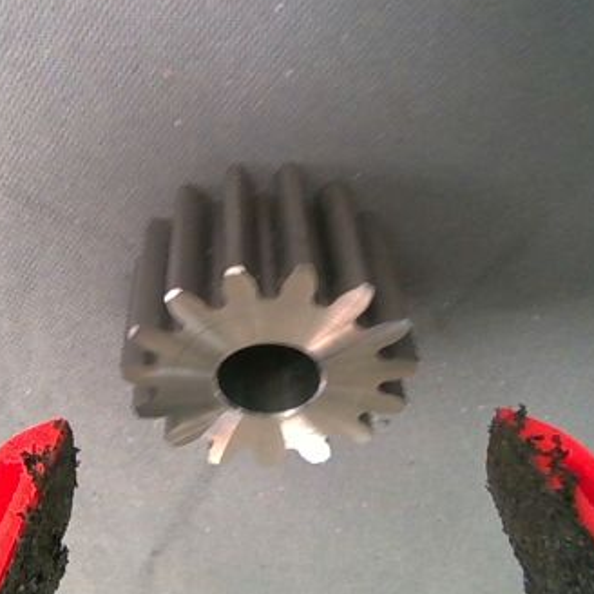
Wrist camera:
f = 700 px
(1) Estimate depth: the gear at [314, 334]. Use a full sentence.
Solution: The camera sees the gear at [314, 334] at a depth of 93 millimetres.
(2) How wide does the gear at [314, 334] measure? Use a full sentence.
Solution: A grasp on the gear at [314, 334] requires a jaw opening of about 36 millimetres.
